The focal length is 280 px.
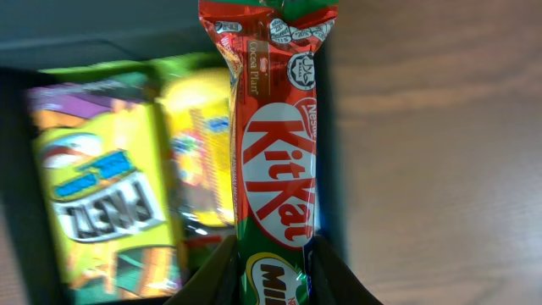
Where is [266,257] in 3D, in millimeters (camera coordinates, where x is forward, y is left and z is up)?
(74, 2, -28)

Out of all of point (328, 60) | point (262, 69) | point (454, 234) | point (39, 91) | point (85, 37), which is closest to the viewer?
point (262, 69)

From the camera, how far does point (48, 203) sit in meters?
0.177

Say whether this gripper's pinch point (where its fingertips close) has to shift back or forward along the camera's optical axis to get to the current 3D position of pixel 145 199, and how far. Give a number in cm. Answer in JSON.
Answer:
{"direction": "forward", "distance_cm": 8.3}

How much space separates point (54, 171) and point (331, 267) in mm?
189

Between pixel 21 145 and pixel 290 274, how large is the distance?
18.5cm

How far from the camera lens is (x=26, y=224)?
0.525 ft

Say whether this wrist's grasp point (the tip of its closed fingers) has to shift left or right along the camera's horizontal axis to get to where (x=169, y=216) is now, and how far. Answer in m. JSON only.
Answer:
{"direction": "left", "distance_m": 0.068}

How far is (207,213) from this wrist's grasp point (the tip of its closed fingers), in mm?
82

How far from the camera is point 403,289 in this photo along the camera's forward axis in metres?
0.261

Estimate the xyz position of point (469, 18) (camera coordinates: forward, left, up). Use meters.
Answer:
(0.226, -0.163, 0.112)

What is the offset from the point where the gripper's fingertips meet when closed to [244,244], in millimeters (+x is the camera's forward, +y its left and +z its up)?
(-21, 7, 9)

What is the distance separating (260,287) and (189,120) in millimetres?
111

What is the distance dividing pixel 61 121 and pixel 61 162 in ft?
0.085

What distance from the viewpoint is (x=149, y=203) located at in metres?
0.179

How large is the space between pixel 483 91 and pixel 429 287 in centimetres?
18.7

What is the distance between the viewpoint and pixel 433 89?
23.3 cm

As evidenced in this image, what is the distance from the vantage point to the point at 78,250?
0.180 m

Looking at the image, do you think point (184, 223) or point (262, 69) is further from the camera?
point (184, 223)

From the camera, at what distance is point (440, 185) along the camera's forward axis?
247mm

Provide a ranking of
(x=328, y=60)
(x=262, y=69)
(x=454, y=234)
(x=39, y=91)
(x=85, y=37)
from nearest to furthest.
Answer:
(x=262, y=69), (x=85, y=37), (x=39, y=91), (x=328, y=60), (x=454, y=234)

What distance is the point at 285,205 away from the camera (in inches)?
2.88

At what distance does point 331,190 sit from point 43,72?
0.226 meters

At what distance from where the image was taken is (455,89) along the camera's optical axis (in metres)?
0.234

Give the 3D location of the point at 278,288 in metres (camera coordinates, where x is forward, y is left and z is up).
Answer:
(0.075, -0.001, -0.037)

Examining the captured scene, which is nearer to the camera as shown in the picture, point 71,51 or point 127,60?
point 71,51
